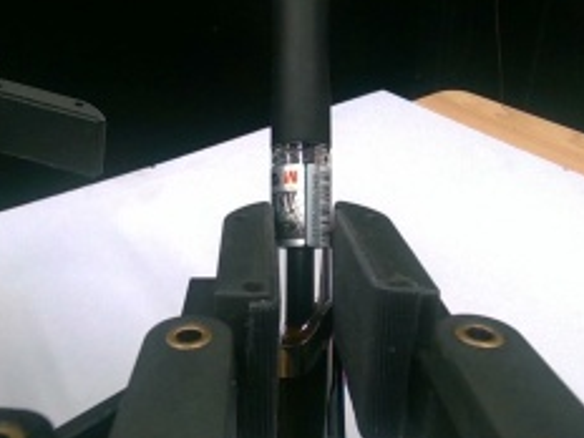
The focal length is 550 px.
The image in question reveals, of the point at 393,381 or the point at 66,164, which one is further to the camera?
the point at 66,164

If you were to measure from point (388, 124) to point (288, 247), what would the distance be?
1.349ft

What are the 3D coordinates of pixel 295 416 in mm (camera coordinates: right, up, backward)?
(0, -31, -86)

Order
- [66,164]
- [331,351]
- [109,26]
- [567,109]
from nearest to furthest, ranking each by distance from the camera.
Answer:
[331,351] → [66,164] → [109,26] → [567,109]

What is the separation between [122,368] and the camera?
266mm

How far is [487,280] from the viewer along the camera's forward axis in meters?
0.315

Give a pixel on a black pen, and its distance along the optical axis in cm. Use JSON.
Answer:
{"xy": [298, 101], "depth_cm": 10.1}

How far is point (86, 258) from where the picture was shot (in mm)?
339

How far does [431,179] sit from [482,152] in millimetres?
64

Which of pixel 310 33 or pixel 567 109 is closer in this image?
pixel 310 33

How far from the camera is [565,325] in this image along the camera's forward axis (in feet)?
0.938

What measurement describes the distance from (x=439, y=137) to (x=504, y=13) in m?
1.080

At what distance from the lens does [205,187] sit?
40.8 cm

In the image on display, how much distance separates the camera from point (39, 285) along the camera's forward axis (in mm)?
318

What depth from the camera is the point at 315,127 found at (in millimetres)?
100

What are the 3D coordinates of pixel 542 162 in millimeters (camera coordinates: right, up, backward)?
(186, 42, -425)

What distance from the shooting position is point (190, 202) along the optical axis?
0.391m

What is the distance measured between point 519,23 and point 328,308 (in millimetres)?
1480
